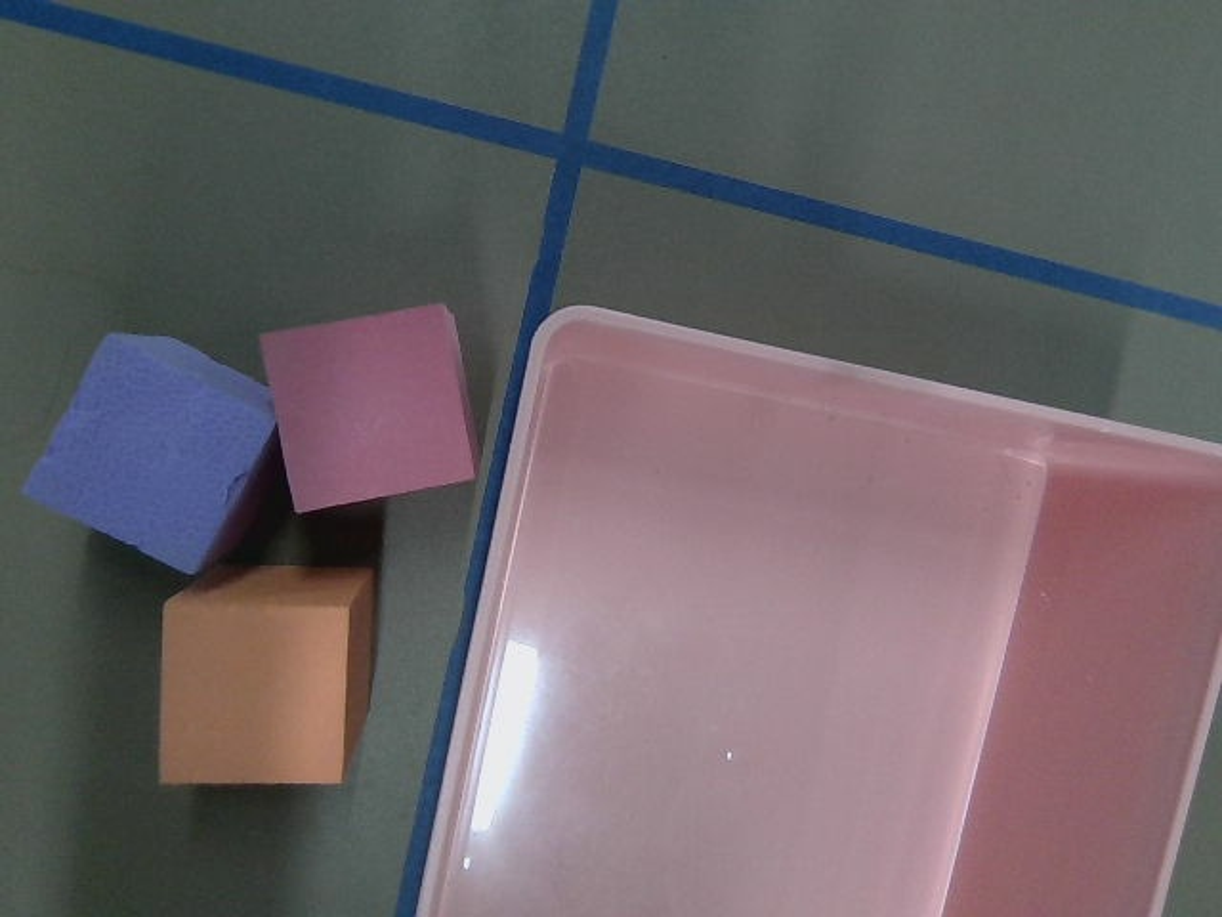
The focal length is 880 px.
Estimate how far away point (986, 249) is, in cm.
37.2
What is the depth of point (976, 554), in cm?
38.2
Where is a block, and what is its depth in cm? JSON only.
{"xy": [367, 390], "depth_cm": 29.1}
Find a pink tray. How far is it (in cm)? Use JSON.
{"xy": [846, 640], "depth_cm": 37.9}
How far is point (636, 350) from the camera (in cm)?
31.1
